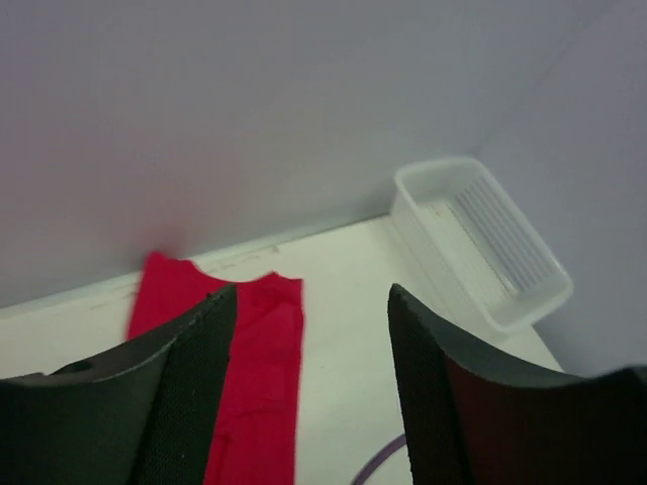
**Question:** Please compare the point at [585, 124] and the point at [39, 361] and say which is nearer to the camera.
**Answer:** point at [39, 361]

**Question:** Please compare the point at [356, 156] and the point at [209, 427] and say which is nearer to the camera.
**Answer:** point at [209, 427]

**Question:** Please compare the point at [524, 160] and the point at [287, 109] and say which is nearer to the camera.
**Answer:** point at [287, 109]

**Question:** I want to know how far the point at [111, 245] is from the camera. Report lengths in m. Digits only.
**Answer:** 0.487

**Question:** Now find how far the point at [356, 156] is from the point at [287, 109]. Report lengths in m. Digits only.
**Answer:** 0.186

